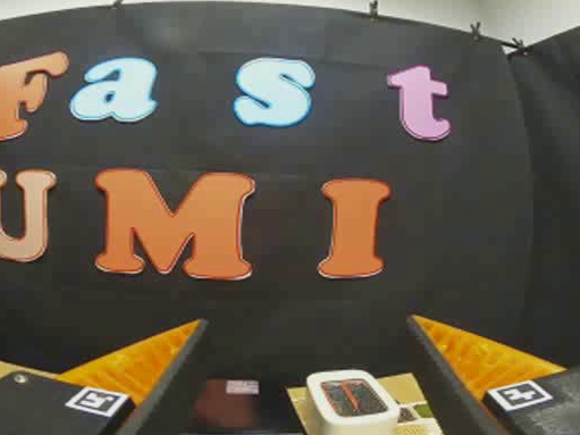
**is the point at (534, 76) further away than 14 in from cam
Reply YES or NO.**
YES.

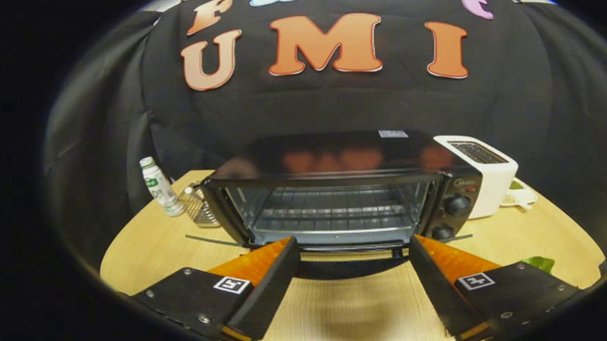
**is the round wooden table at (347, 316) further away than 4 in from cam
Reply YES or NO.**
YES.

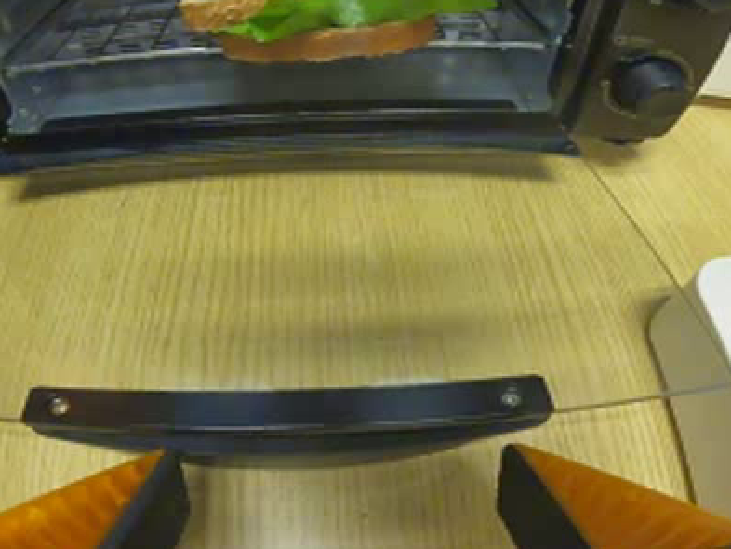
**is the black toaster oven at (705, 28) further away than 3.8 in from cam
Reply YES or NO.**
YES.

